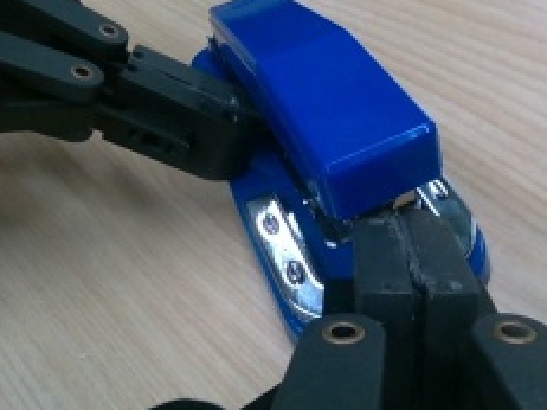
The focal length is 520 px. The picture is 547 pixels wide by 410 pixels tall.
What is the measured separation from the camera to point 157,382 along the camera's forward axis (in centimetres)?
13.8

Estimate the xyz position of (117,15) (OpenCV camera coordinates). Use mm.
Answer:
(-71, -87, 255)

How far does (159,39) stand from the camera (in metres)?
0.236

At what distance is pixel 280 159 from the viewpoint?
0.151 metres

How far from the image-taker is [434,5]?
211mm

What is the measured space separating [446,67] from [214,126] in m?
0.097

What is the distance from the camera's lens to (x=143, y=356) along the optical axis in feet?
0.472

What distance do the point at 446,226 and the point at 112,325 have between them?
103 mm

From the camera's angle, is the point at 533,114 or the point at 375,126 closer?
the point at 375,126

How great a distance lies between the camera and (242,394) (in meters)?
0.130

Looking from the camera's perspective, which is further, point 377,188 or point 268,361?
point 268,361

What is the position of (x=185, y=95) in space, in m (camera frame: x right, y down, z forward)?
(-0.022, -0.028, 0.139)

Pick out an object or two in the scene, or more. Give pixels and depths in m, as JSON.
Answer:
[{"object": "stapler", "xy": [330, 119], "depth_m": 0.092}]

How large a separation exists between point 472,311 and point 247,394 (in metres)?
0.076

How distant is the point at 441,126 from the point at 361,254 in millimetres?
101

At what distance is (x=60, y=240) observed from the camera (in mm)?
177

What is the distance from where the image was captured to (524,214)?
14.1cm

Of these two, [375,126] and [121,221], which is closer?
[375,126]
